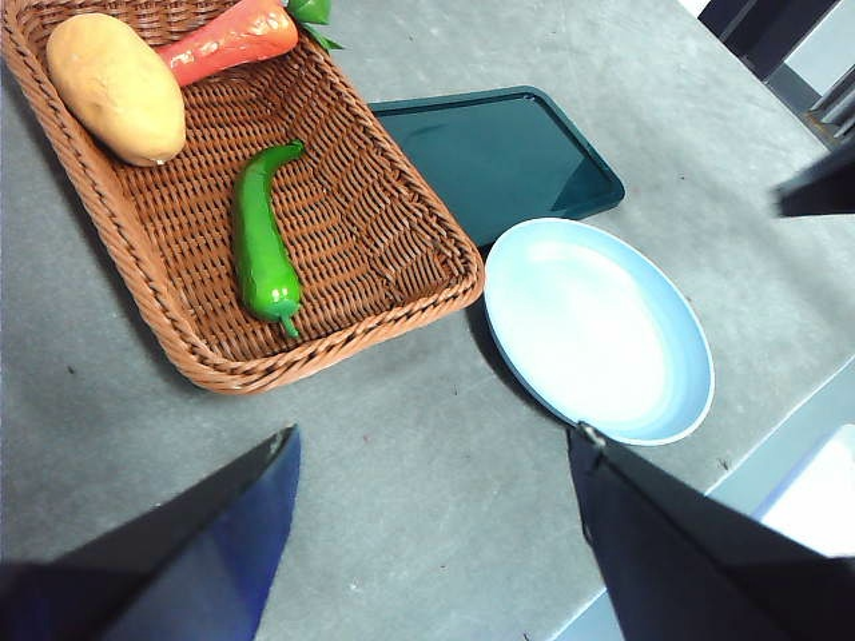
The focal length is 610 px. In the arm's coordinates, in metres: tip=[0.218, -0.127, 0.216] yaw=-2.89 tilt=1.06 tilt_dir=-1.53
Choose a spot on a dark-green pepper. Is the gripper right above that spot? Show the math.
Dark-green pepper: pixel (263, 243)
Spot straight below the gripper: (286, 634)
Offset right in the image ≈ -0.050 m
Offset up in the image ≈ 0.190 m
Image right, in the arm's axes = (cos(yaw), sin(yaw)) = (cos(-2.89), sin(-2.89)) = (-0.969, -0.249)
Image up, in the arm's axes = (-sin(yaw), cos(yaw)) = (0.249, -0.969)
Move = offset right · image right + offset up · image up = -0.050 · (-0.969, -0.249) + 0.190 · (0.249, -0.969) = (0.096, -0.172) m
Target = tip + move = (0.218, -0.127) + (0.096, -0.172) = (0.314, -0.299) m
Distance to move = √(0.096² + (-0.172)²) = 0.197 m
Lined up (within 0.02 m)? 0.197 ≥ 0.02, so no
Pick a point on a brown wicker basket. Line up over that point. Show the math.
Brown wicker basket: pixel (402, 286)
Spot straight below the gripper: (286, 634)
Offset right in the image ≈ 0.041 m
Offset up in the image ≈ 0.207 m
Image right, in the arm's axes = (cos(yaw), sin(yaw)) = (cos(-2.89), sin(-2.89)) = (-0.969, -0.249)
Image up, in the arm's axes = (-sin(yaw), cos(yaw)) = (0.249, -0.969)
Move = offset right · image right + offset up · image up = 0.041 · (-0.969, -0.249) + 0.207 · (0.249, -0.969) = (0.012, -0.211) m
Target = tip + move = (0.218, -0.127) + (0.012, -0.211) = (0.230, -0.338) m
Distance to move = √(0.012² + (-0.211)²) = 0.211 m
Lined up before moving (within 0.02 m)? 0.211 ≥ 0.02, so no
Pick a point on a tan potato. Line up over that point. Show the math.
Tan potato: pixel (115, 87)
Spot straight below the gripper: (286, 634)
Offset right in the image ≈ -0.145 m
Offset up in the image ≈ 0.248 m
Image right, in the arm's axes = (cos(yaw), sin(yaw)) = (cos(-2.89), sin(-2.89)) = (-0.969, -0.249)
Image up, in the arm's axes = (-sin(yaw), cos(yaw)) = (0.249, -0.969)
Move = offset right · image right + offset up · image up = -0.145 · (-0.969, -0.249) + 0.248 · (0.249, -0.969) = (0.202, -0.204) m
Target = tip + move = (0.218, -0.127) + (0.202, -0.204) = (0.420, -0.331) m
Distance to move = √(0.202² + (-0.204)²) = 0.287 m
Lined up before moving (within 0.02 m)? 0.287 ≥ 0.02, so no
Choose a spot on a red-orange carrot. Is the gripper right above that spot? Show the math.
Red-orange carrot: pixel (229, 35)
Spot straight below the gripper: (286, 634)
Offset right in the image ≈ -0.102 m
Offset up in the image ≈ 0.338 m
Image right, in the arm's axes = (cos(yaw), sin(yaw)) = (cos(-2.89), sin(-2.89)) = (-0.969, -0.249)
Image up, in the arm's axes = (-sin(yaw), cos(yaw)) = (0.249, -0.969)
Move = offset right · image right + offset up · image up = -0.102 · (-0.969, -0.249) + 0.338 · (0.249, -0.969) = (0.183, -0.302) m
Target = tip + move = (0.218, -0.127) + (0.183, -0.302) = (0.401, -0.429) m
Distance to move = √(0.183² + (-0.302)²) = 0.353 m
Lined up (within 0.02 m)? 0.353 ≥ 0.02, so no
